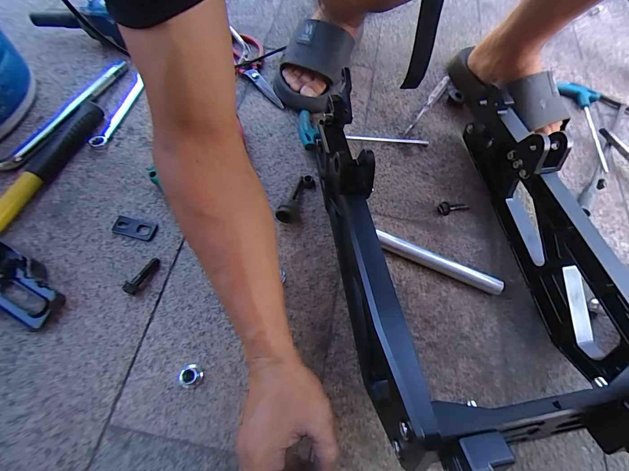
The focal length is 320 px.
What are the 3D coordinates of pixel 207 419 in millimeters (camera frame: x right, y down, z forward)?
(-108, 186, 322)

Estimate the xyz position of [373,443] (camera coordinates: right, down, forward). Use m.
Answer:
(0.060, 0.211, 0.322)

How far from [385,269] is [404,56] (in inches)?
18.64

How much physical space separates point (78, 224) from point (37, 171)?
104mm

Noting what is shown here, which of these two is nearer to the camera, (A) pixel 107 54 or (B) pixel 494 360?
(B) pixel 494 360

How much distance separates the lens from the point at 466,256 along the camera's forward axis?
42.1 centimetres

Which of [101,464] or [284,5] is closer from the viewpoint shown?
[101,464]

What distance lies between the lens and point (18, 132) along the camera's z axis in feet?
1.476

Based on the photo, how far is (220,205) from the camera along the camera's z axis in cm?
27.8

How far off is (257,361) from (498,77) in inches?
20.69

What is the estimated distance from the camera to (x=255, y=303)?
291mm

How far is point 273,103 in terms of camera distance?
1.685 ft

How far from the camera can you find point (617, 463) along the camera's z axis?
0.328 meters

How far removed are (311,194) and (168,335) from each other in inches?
9.79

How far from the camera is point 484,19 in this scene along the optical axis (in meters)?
0.643

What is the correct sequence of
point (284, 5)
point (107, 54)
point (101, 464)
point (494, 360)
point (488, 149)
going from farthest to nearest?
1. point (284, 5)
2. point (107, 54)
3. point (488, 149)
4. point (494, 360)
5. point (101, 464)

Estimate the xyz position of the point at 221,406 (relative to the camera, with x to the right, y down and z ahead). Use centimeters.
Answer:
(-9.5, 17.6, 32.8)

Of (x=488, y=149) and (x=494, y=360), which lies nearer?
(x=494, y=360)

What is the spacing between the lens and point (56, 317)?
1.166ft

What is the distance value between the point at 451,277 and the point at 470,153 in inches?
8.13

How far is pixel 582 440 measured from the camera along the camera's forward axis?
0.336m

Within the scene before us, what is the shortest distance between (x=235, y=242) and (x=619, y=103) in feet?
2.287

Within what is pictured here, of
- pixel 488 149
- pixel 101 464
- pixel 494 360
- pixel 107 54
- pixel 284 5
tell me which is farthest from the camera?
pixel 284 5
